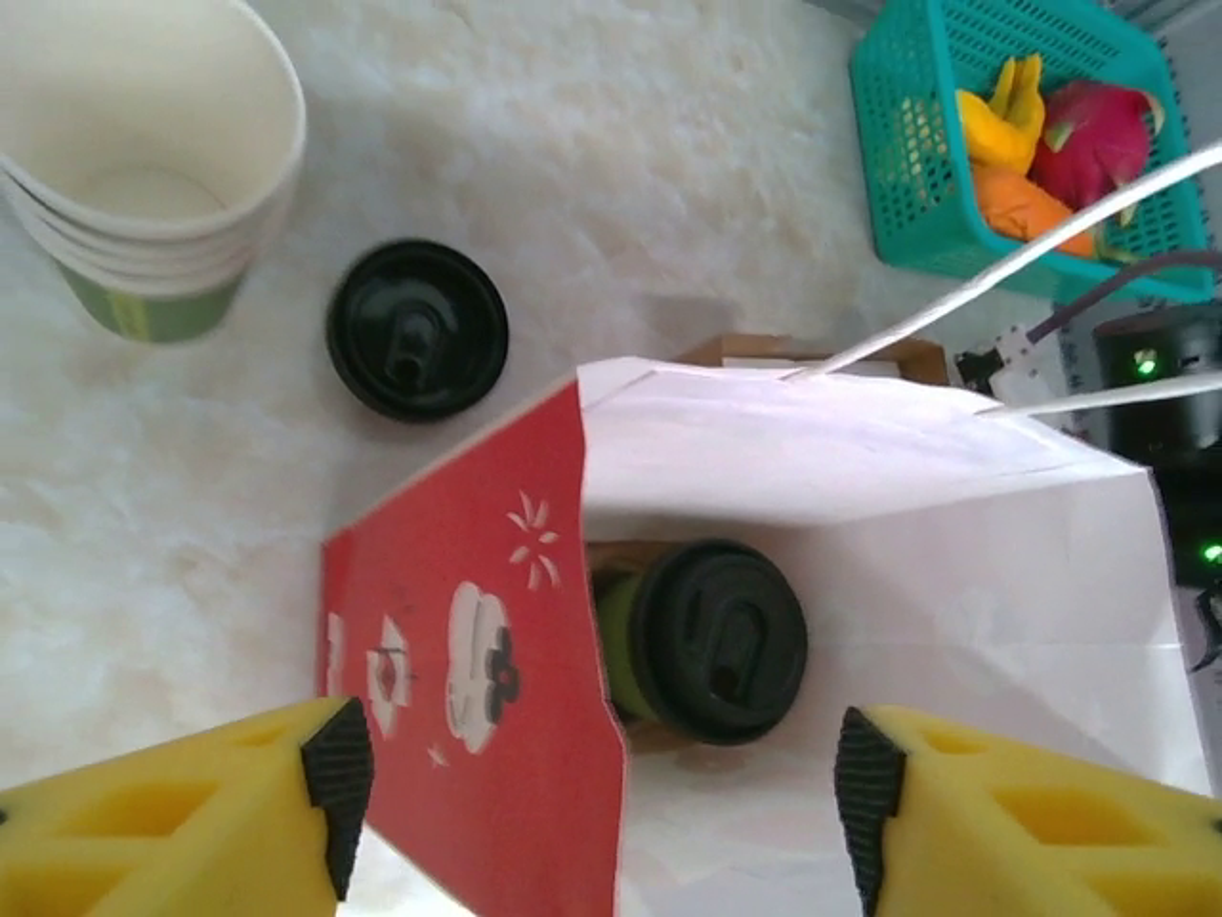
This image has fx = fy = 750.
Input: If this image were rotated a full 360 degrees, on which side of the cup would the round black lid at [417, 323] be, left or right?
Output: right
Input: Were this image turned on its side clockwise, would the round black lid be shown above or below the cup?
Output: below
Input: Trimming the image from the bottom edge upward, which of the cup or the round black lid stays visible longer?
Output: the cup
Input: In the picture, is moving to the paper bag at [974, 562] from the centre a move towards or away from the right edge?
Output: towards
